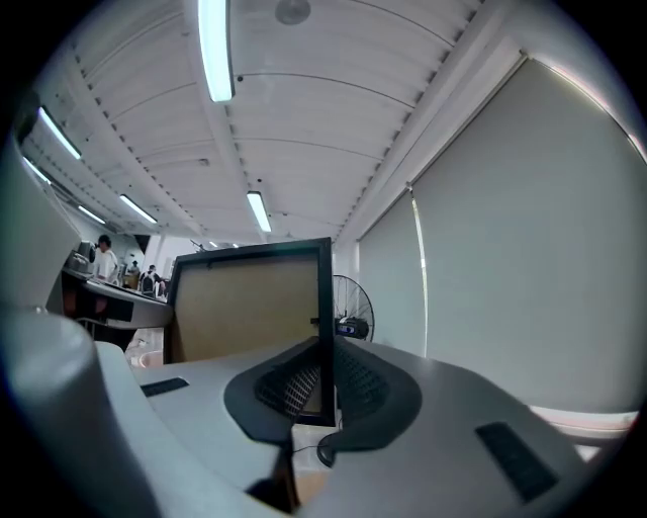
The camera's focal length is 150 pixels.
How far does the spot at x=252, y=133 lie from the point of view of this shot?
About 55.5 inches.
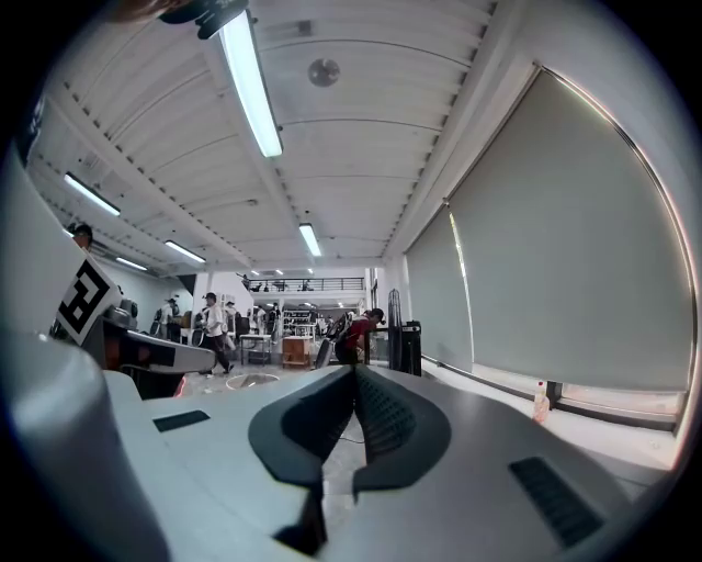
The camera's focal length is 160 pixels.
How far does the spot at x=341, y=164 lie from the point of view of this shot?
About 72.1 inches.
